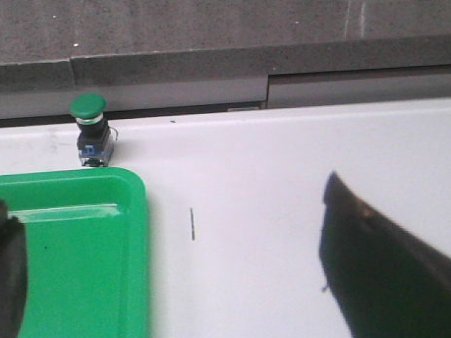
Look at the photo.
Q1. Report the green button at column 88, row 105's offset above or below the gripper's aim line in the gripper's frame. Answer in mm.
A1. Down: 109 millimetres

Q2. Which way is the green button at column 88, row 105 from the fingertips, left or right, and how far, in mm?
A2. Left: 77 millimetres

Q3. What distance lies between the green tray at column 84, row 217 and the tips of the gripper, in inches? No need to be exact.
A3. 14 inches

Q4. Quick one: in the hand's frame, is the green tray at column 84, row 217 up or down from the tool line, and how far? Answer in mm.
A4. Down: 199 millimetres

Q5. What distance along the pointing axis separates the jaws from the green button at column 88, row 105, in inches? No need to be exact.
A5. 14 inches

